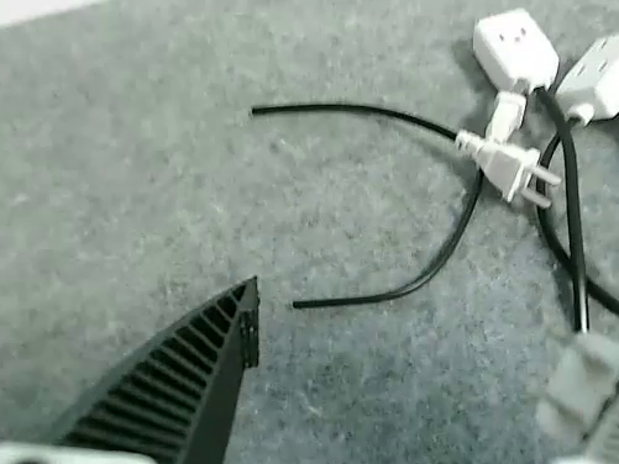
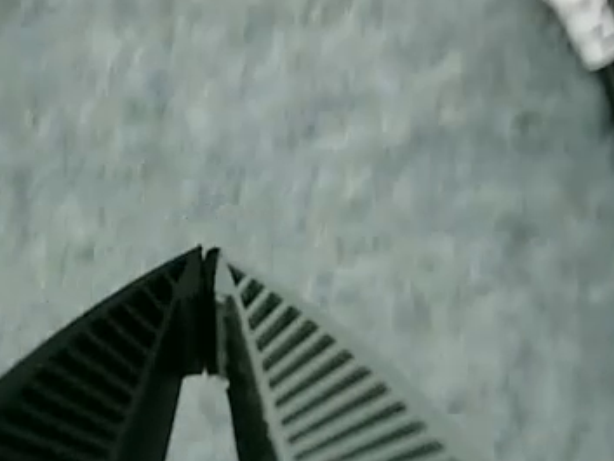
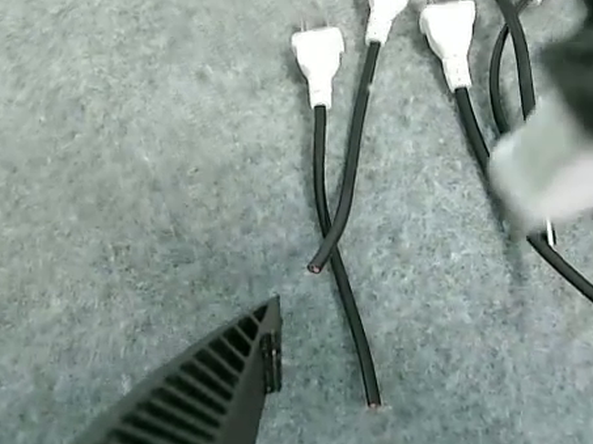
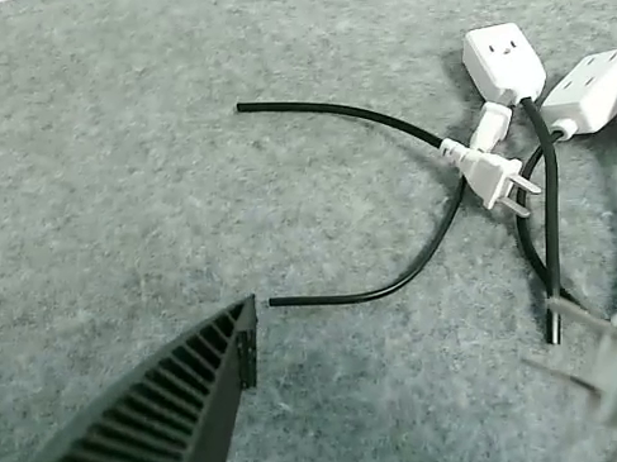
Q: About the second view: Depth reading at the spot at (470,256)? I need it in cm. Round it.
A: Roughly 21 centimetres.
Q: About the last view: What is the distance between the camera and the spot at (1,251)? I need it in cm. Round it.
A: Roughly 28 centimetres.
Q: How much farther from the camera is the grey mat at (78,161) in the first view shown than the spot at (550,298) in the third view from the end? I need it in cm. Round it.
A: 11 centimetres.
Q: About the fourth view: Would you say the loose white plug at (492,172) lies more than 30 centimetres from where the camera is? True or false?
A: False.
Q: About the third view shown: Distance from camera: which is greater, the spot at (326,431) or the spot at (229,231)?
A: The spot at (229,231).
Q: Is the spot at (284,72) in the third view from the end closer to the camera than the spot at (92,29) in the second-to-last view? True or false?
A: True.
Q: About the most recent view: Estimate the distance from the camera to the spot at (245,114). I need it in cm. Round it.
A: Roughly 30 centimetres.
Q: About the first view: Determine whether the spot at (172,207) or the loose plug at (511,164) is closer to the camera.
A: The loose plug at (511,164).
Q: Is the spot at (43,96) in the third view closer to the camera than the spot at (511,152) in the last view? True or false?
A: False.
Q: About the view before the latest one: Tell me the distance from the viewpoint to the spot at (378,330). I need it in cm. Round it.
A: Roughly 23 centimetres.
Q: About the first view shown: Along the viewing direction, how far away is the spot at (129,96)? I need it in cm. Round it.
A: Roughly 34 centimetres.
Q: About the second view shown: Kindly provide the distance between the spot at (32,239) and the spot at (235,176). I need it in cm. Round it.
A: Roughly 6 centimetres.
